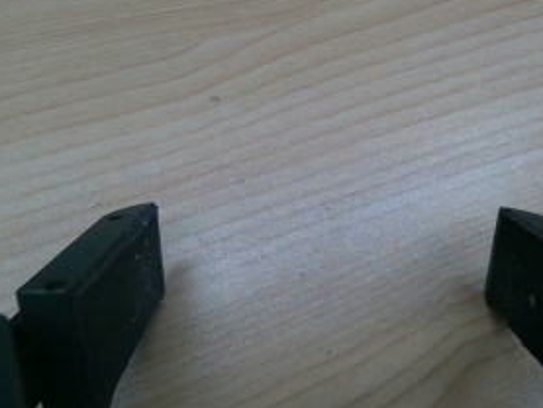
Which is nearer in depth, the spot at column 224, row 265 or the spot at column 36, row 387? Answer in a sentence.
The nearer one is the spot at column 36, row 387.

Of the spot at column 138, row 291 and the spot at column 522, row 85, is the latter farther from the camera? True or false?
True.

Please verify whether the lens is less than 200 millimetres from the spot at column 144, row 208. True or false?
True.

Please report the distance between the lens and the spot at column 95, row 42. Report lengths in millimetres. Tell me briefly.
148 millimetres, roughly.

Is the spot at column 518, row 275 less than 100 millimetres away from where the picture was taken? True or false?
True.

